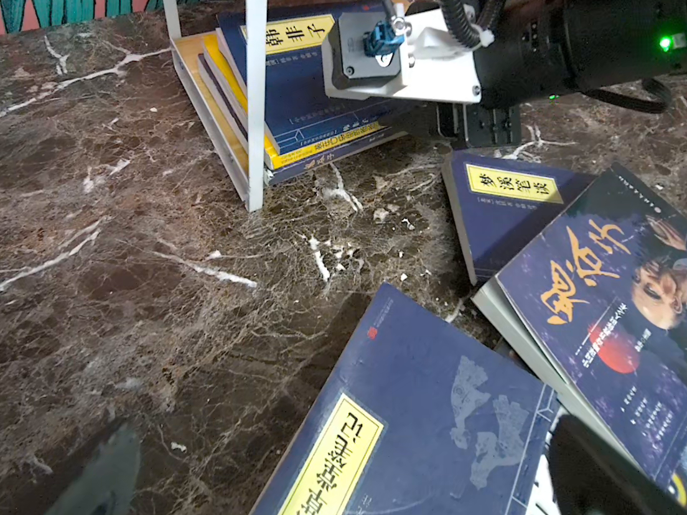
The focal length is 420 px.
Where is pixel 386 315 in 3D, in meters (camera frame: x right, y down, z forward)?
(0.029, 0.035, 0.295)

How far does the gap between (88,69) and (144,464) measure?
366mm

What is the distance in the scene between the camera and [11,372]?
0.274m

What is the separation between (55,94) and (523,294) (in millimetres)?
451

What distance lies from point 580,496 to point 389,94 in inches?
7.27

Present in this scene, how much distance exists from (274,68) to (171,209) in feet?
0.458

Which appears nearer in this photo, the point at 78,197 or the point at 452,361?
the point at 452,361

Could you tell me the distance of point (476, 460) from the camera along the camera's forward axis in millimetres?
263

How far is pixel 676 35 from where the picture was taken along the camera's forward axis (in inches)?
6.59

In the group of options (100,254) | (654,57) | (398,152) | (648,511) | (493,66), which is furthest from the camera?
(398,152)

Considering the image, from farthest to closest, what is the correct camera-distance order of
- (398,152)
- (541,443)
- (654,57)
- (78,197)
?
(398,152) > (78,197) > (541,443) > (654,57)

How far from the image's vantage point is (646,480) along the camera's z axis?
7.7cm

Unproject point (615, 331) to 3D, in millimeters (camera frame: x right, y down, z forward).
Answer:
(191, 46, 305)

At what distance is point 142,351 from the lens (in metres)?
0.292

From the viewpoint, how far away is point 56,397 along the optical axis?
271 millimetres

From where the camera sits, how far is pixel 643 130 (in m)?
0.486

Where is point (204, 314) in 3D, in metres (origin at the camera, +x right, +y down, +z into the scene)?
(-0.101, 0.036, 0.309)

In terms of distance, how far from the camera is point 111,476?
0.297 ft

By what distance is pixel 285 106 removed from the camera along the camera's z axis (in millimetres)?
316

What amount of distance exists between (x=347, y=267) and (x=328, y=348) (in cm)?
6.4

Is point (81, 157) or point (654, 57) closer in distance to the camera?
point (654, 57)

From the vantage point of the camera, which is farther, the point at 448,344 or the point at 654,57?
the point at 448,344

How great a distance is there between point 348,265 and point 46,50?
393mm
